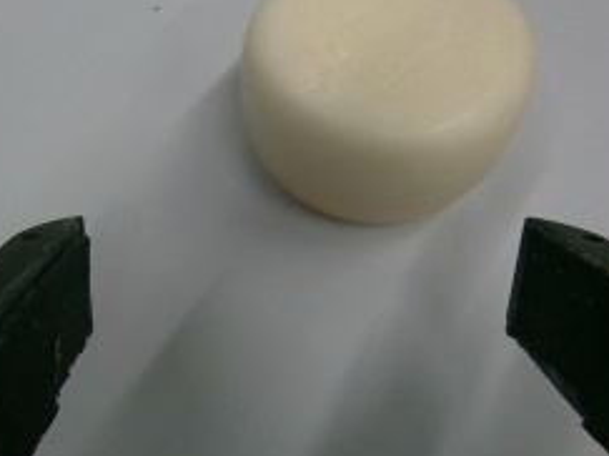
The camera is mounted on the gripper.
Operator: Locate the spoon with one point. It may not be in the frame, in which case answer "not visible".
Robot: not visible
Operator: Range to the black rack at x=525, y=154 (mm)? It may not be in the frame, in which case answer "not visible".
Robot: not visible
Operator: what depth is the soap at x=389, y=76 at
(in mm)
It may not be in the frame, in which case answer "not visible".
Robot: 113 mm
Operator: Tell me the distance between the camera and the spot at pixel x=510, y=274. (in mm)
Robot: 141 mm
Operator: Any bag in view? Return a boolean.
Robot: false
